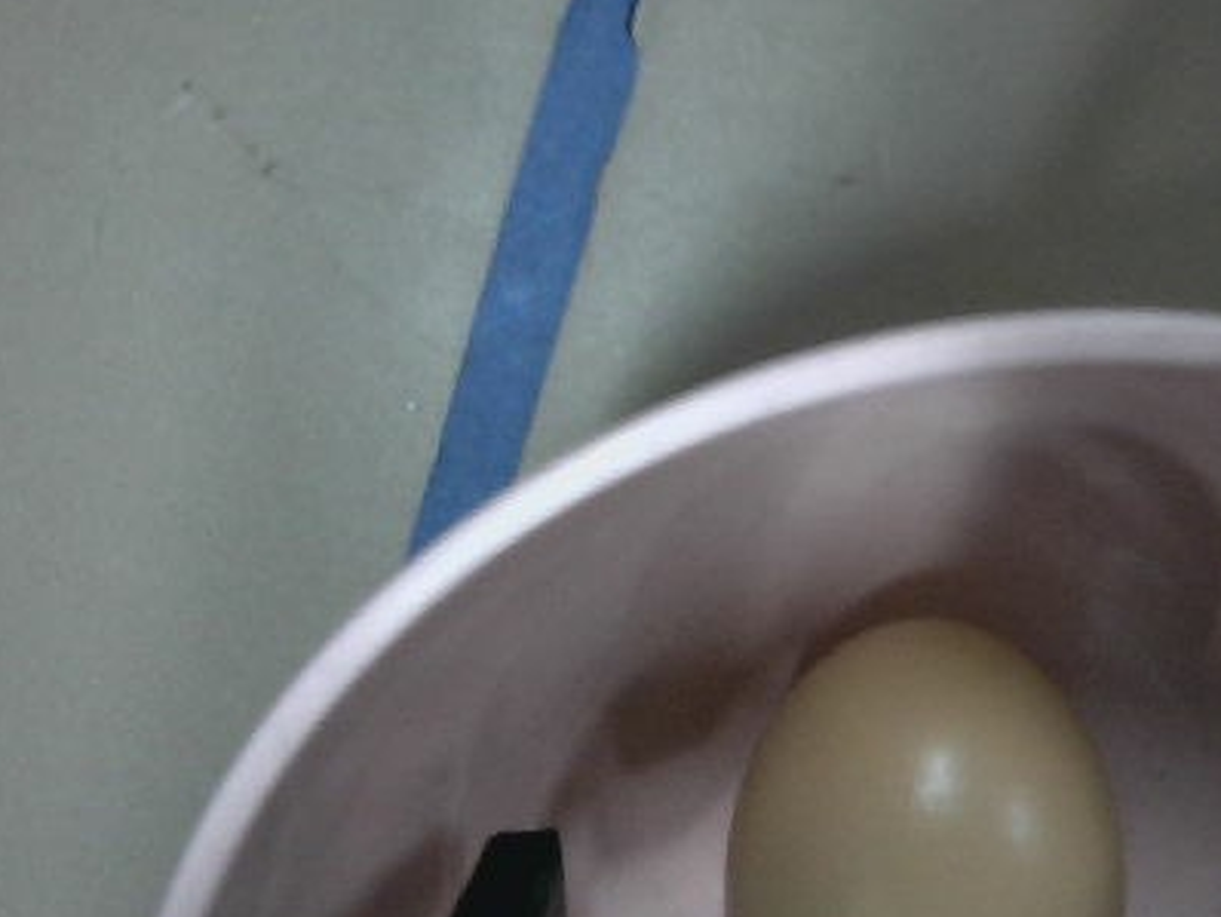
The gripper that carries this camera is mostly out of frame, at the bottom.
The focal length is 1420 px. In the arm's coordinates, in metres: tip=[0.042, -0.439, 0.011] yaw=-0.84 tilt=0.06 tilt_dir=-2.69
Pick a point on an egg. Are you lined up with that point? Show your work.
Egg: at (928, 863)
Where the gripper would land: (934, 880)
Offset right in the picture ~ -0.001 m
Offset up in the picture ~ 0.012 m
Picture right, in the arm's axes = (cos(yaw), sin(yaw)) = (cos(-0.84), sin(-0.84)) = (0.667, -0.745)
Picture up, in the arm's axes = (-sin(yaw), cos(yaw)) = (0.745, 0.667)
Move = offset right * picture right + offset up * picture up = -0.001 * (0.667, -0.745) + 0.012 * (0.745, 0.667) = (0.008, 0.009) m
Target = tip + move = (0.042, -0.439) + (0.008, 0.009) = (0.050, -0.430) m
Length of the move = sqrt(0.008**2 + 0.009**2) = 0.012 m
Lined up (within 0.02 m)? 0.012 < 0.02, so yes
